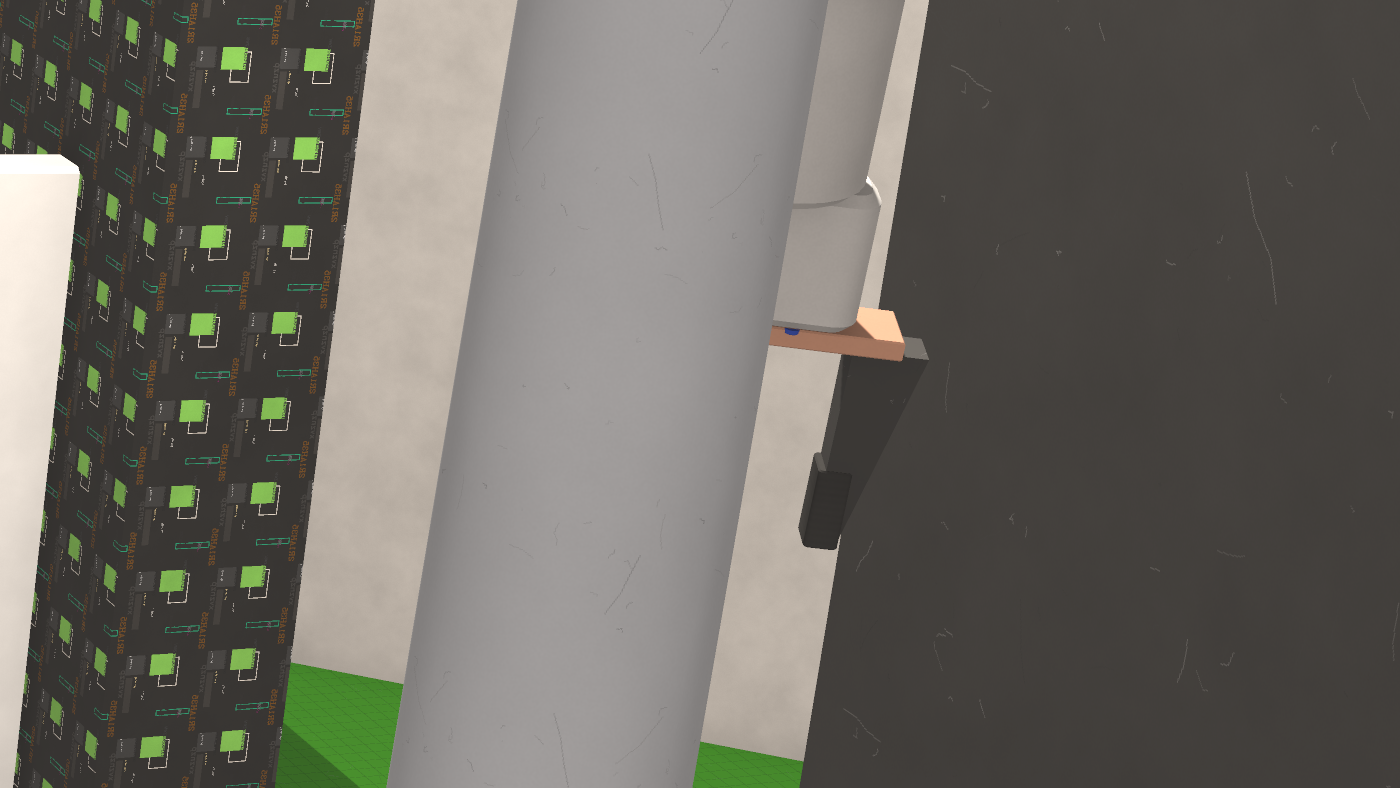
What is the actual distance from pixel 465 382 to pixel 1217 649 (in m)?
0.544

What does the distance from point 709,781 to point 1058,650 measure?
8.855 ft

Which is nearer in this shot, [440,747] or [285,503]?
[440,747]

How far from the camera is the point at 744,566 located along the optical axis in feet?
13.873

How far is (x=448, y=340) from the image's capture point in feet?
13.828

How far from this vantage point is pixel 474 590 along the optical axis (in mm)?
931

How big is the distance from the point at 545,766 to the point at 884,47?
0.296 meters

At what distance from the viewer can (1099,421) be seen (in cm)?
147.6

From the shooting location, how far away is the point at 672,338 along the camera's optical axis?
3.021ft

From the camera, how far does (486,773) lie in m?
0.929

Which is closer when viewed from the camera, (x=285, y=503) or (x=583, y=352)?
(x=583, y=352)

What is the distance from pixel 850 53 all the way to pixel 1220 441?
1.093 feet

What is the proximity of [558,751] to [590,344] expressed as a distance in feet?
0.299

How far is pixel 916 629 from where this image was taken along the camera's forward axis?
1.574 meters

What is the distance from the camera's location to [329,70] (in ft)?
9.131

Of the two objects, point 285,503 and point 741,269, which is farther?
point 285,503

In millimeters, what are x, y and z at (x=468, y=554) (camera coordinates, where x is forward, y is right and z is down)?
(932, -52, 36)

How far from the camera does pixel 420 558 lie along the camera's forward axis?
14.039 feet

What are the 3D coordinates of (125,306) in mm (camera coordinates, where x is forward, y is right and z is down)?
(2799, -386, -59)

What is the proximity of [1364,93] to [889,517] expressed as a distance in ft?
1.015

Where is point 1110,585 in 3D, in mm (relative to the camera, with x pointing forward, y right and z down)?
(1473, 145, 68)
